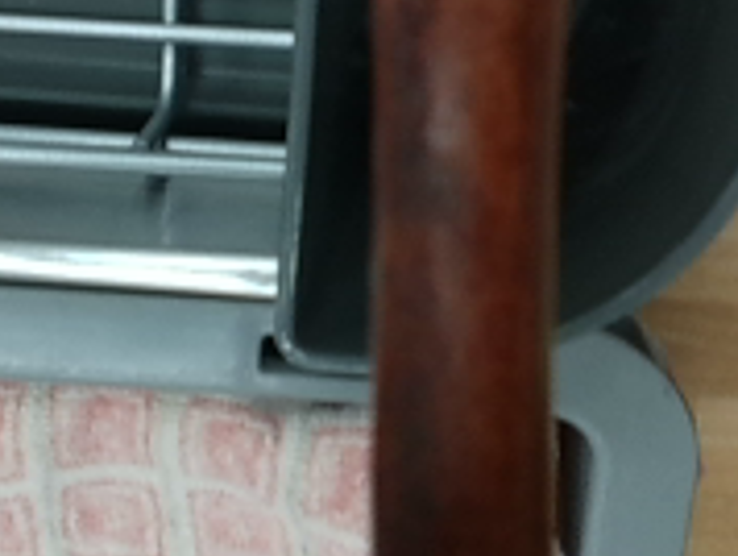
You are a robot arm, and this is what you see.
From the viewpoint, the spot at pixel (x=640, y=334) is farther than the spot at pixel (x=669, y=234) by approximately five centimetres.
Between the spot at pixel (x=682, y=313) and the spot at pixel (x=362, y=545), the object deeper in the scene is the spot at pixel (x=682, y=313).
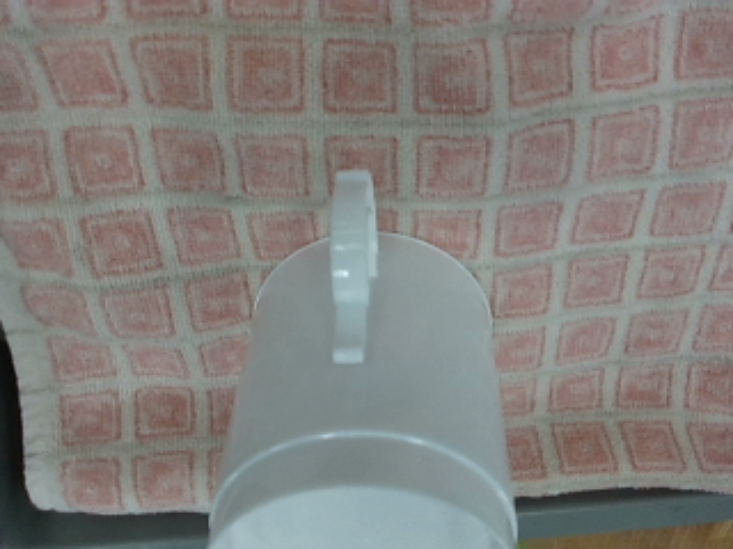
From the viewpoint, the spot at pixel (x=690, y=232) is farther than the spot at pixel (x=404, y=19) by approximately four centimetres.
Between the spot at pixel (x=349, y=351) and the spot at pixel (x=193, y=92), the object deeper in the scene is the spot at pixel (x=193, y=92).
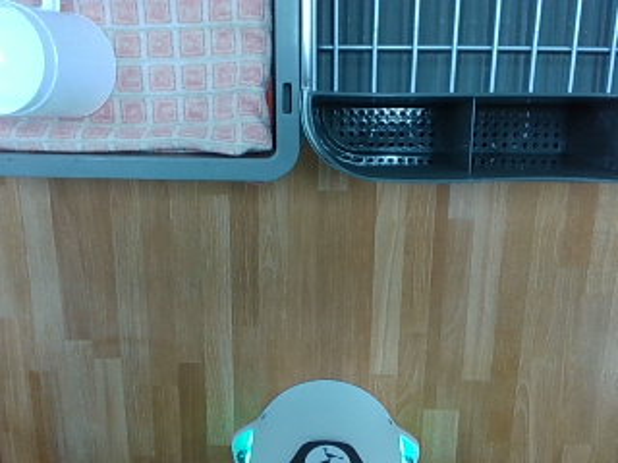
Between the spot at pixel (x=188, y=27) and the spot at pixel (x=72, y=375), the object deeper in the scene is the spot at pixel (x=72, y=375).
